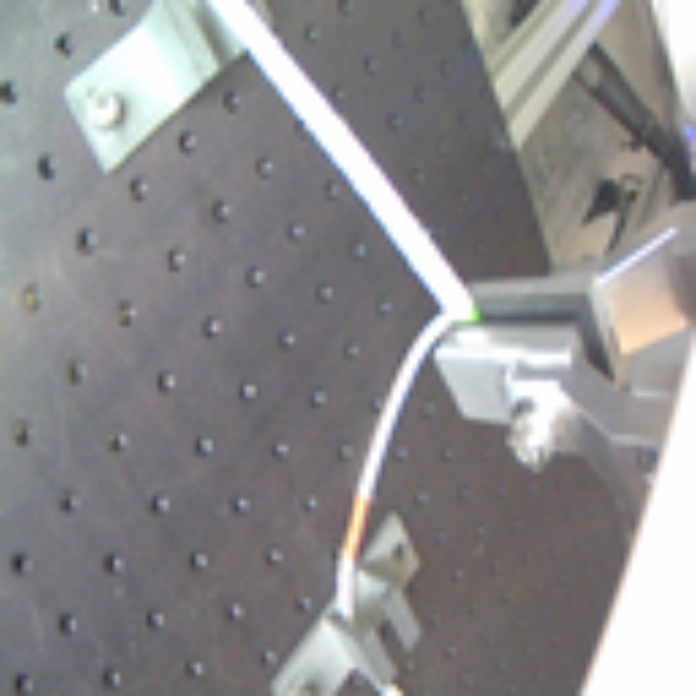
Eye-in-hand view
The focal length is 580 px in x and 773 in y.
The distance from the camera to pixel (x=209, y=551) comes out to 22.7 centimeters.
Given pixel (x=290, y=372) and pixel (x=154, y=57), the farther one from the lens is pixel (x=290, y=372).
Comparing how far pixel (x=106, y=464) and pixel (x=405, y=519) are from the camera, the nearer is pixel (x=106, y=464).
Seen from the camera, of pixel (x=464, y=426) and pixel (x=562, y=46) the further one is pixel (x=562, y=46).
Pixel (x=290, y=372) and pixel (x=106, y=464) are 8.4 centimeters apart.
